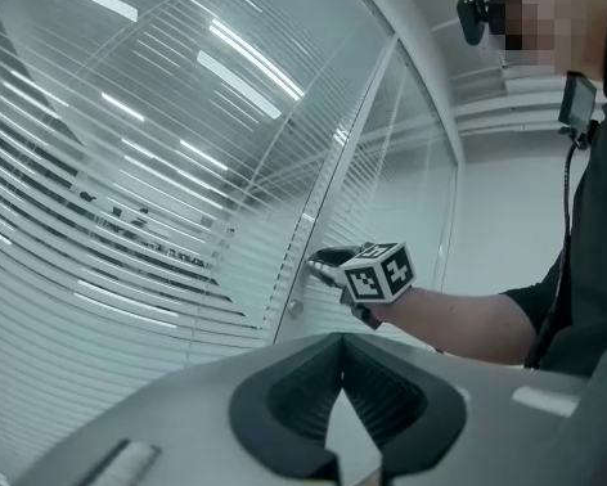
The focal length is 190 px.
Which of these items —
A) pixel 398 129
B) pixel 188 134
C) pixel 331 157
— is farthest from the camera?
pixel 398 129

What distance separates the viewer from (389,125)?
1.659 ft

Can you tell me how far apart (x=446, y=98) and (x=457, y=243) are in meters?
0.901

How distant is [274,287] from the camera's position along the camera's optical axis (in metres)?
0.341

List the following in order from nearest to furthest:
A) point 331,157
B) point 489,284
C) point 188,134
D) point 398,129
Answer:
1. point 188,134
2. point 331,157
3. point 398,129
4. point 489,284

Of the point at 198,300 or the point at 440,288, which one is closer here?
the point at 198,300

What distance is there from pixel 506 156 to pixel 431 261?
3.787 ft

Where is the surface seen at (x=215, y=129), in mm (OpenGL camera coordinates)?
(-157, 192, -303)

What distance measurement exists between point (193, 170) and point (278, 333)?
30.2 cm

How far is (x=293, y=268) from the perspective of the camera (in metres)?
0.340

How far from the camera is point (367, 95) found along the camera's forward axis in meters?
0.413

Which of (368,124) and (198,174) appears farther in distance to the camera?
(368,124)

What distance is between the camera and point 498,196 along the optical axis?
2.753ft

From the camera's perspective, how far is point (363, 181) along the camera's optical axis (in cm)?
44.3

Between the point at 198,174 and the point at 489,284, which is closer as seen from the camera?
the point at 198,174

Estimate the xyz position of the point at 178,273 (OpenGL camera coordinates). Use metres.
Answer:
(-0.203, -0.048, -0.298)

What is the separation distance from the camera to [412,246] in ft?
1.997

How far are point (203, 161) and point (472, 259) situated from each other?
1.268 meters

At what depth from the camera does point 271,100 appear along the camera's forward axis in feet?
1.121

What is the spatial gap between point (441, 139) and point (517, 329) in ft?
3.276

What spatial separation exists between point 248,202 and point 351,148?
9.63 inches

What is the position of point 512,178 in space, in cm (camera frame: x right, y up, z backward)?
(136.3, 44.9, -79.6)

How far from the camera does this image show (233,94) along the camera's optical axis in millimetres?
308
